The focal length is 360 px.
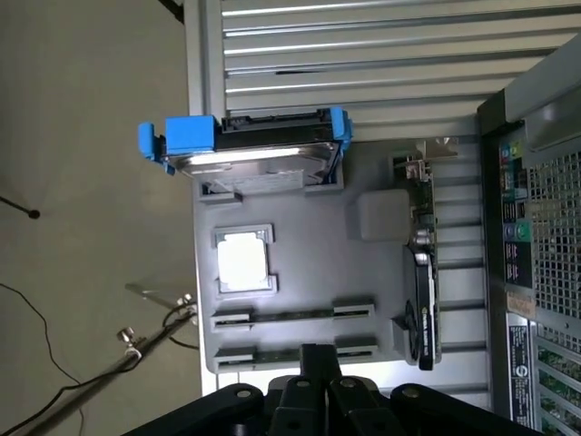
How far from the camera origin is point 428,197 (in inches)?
10.10

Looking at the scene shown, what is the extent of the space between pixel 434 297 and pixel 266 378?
7.10 inches

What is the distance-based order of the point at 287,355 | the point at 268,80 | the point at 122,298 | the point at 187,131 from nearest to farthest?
the point at 187,131 → the point at 287,355 → the point at 268,80 → the point at 122,298

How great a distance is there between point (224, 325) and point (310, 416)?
240 millimetres

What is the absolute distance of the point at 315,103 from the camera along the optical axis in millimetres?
353

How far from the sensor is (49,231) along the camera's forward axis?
4.109 ft

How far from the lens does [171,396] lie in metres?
1.200

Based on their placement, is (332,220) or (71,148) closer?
(332,220)

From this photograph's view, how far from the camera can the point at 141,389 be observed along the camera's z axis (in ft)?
3.960

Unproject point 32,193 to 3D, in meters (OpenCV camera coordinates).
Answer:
(-0.921, -0.104, 1.264)

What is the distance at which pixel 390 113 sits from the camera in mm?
348

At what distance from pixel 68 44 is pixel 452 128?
145.4 centimetres

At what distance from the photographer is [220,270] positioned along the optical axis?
0.327m

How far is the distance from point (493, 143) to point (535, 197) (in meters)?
0.070

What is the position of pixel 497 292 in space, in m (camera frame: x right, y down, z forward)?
(0.189, 0.064, 0.323)

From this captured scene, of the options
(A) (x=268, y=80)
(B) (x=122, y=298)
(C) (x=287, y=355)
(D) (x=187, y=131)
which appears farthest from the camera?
(B) (x=122, y=298)

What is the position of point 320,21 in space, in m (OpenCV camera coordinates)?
(0.031, -0.202, 0.356)

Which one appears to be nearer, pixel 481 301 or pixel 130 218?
pixel 481 301

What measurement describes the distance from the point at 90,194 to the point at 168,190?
0.284 m

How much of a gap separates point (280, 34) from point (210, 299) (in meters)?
0.272

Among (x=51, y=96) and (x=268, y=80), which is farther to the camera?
(x=51, y=96)

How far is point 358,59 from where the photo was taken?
1.158 ft

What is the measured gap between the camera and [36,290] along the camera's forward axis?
124.6cm
